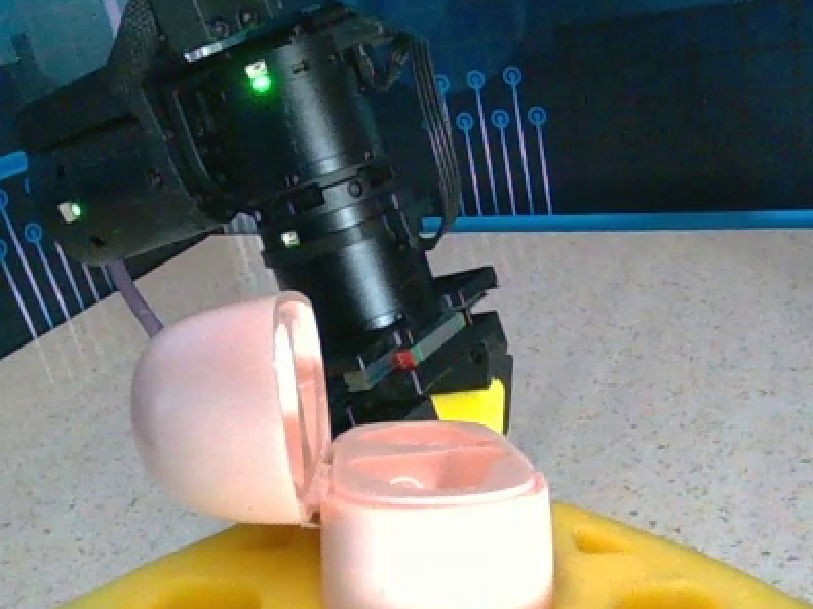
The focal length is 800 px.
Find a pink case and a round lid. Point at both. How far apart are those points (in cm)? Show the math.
Pink case: pixel (430, 513), depth ≈ 6.0 cm
Round lid: pixel (228, 392), depth ≈ 6.5 cm
Gap across the image ≈ 1.8 cm
Depth gap = 6.5 - 6.0 = 0.5 cm
Distance = sqrt(gap across the image^2 + depth gap^2) = sqrt(1.8^2 + 0.5^2) = 1.9 cm
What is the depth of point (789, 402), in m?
0.41
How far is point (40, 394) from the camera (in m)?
0.59
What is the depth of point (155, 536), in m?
0.41
